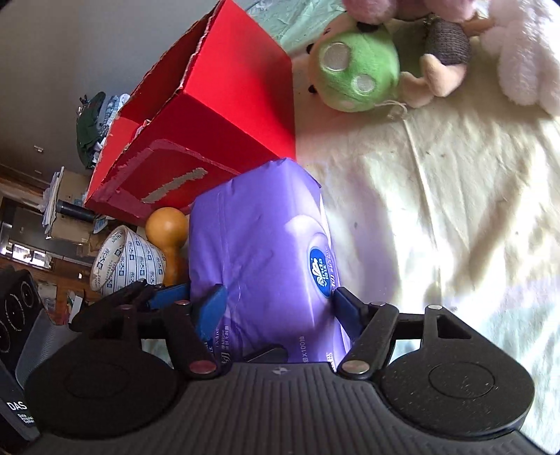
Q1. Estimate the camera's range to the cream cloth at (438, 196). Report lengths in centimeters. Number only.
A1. 14.9

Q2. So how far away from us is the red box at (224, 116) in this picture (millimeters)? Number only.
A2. 169

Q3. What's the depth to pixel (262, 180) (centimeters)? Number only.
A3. 14.5

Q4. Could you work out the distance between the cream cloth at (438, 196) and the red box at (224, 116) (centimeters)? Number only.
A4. 15.5

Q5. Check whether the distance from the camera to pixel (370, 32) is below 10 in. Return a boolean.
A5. True

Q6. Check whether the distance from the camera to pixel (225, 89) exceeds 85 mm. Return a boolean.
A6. True

